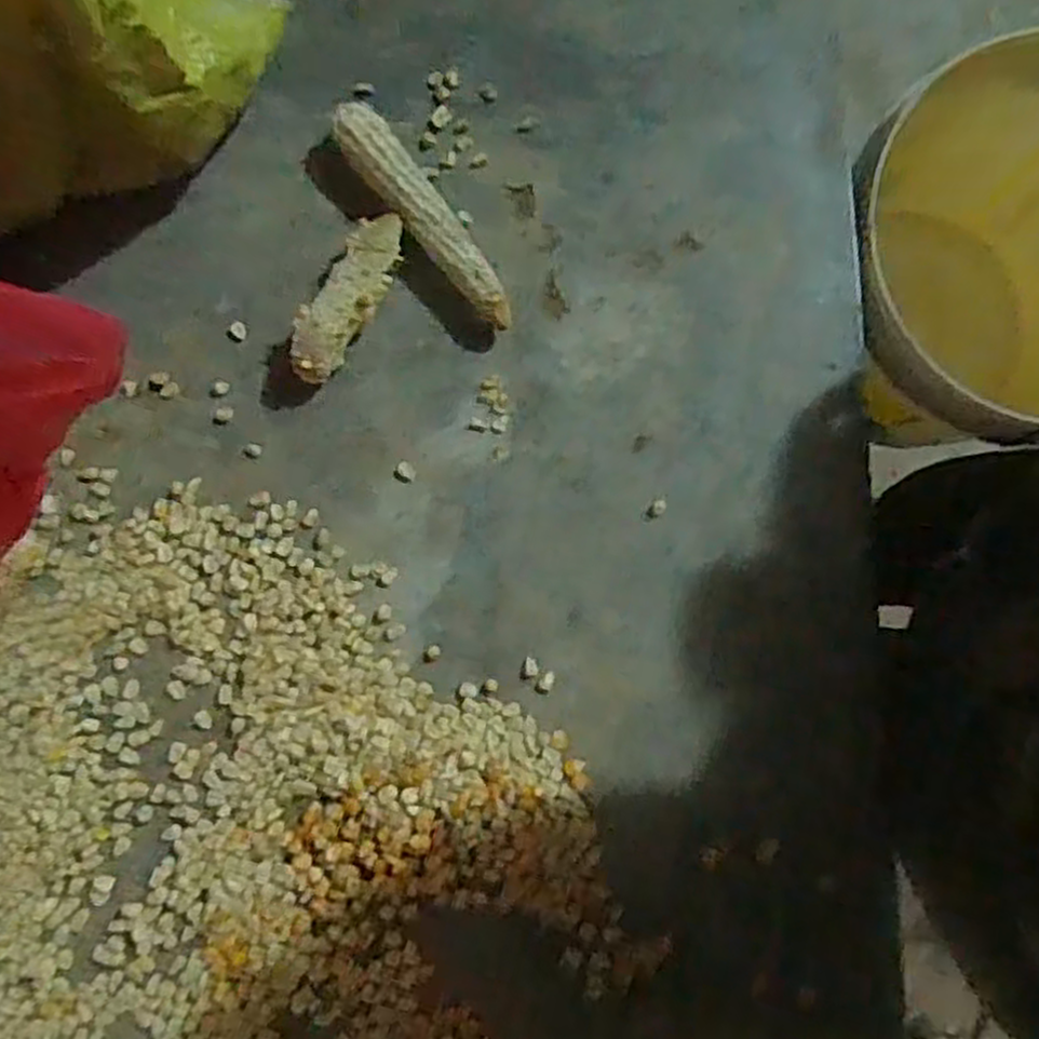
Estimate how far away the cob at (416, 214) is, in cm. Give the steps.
Edge pixels: (339, 105), (508, 328)
Physical size ≈ 17.3 cm
Size in pixels = √((508 − 339)² + (328 − 105)²) = 280 px
Focal length ≈ 850 px
Distance from the camera = focal length × physical size ÷ size in pixels = 850 × 17.3 ÷ 280 = 52.5 cm
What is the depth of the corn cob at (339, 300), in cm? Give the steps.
Edge pixels: (397, 217), (296, 376)
Physical size ≈ 11.5 cm
Size in pixels = √((397 − 296)² + (376 − 217)²) = 188 px
Distance from the camera = focal length × physical size ÷ size in pixels = 850 × 11.5 ÷ 188 = 52.0 cm
